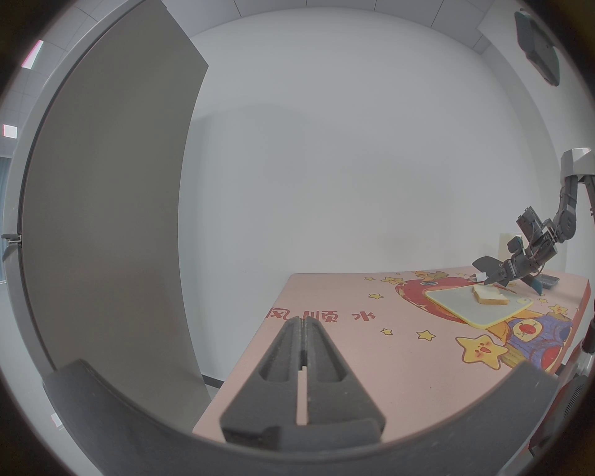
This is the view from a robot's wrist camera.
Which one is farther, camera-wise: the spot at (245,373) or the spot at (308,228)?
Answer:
spot at (308,228)
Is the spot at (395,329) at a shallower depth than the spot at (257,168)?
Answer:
yes
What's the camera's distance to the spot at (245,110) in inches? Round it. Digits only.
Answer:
25
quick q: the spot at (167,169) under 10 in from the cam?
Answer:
no
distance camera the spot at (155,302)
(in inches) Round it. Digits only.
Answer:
14
